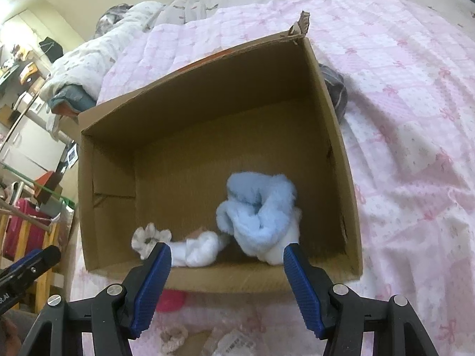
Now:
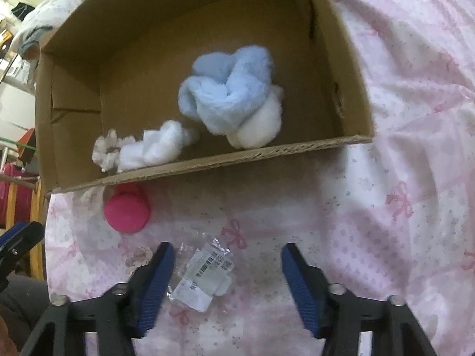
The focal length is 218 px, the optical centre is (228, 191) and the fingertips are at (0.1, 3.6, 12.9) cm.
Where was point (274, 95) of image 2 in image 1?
[294, 221]
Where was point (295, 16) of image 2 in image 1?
[316, 136]
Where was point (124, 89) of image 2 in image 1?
[159, 182]
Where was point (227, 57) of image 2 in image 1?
[257, 178]
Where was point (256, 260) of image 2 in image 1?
[273, 341]
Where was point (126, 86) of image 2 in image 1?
[161, 180]
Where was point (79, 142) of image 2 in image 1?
[116, 226]
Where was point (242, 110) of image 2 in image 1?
[271, 242]
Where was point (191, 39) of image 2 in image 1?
[222, 148]
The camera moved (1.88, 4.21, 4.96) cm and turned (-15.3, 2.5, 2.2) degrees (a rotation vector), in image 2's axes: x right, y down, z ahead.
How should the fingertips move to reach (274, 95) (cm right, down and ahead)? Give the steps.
Match in image 1: (294, 221)
Lens distortion: too large to triangulate
Depth by eye ≈ 14.0 cm
Right of the camera ≈ 3.2 cm
Down from the camera ≈ -6.8 cm
Offset = (right, down, depth) - fingertips = (3.2, -6.8, 14.0) - (0.1, 3.6, 12.9) = (3.1, -10.4, 1.1) cm
Would closing now pinch that exact spot? no
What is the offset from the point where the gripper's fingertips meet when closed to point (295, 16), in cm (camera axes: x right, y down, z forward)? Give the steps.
Match in image 1: (316, 136)
Lens distortion: too large to triangulate
Depth by eye ≈ 14.6 cm
Right of the camera ≈ 6.1 cm
Down from the camera ≈ -16.2 cm
Offset = (right, down, depth) - fingertips = (6.1, -16.2, 14.6) - (0.1, 3.6, 12.9) = (6.0, -19.8, 1.7) cm
Would closing now pinch that exact spot? no
